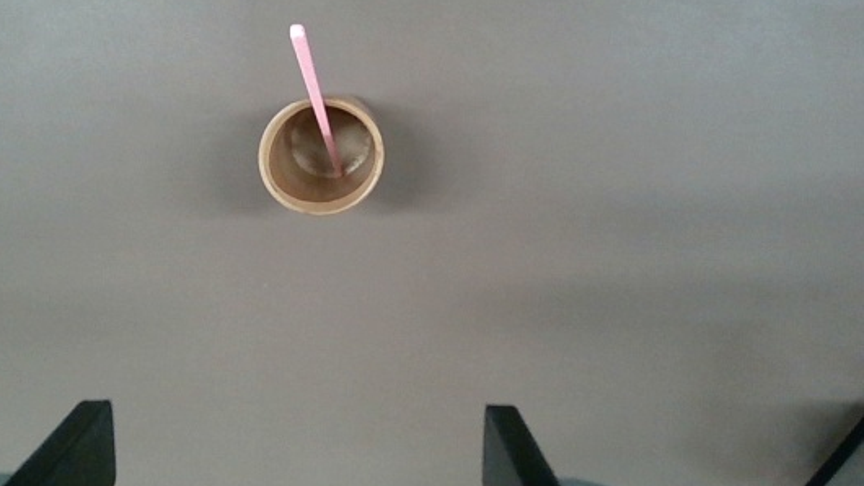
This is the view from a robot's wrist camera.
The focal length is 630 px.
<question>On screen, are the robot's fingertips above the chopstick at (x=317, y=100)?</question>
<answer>No.</answer>
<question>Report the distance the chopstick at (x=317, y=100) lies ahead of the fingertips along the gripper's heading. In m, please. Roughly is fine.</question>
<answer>0.24 m.</answer>
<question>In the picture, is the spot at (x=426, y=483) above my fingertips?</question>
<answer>No.</answer>
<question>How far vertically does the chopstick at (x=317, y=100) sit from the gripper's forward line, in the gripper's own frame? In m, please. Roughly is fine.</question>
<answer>Up by 0.09 m.</answer>
